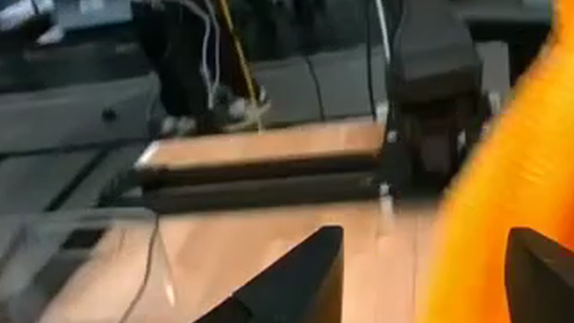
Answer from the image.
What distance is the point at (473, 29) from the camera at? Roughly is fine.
approx. 85 cm
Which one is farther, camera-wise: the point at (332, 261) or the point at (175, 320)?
the point at (175, 320)
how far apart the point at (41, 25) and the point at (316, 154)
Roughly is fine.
approx. 178 cm
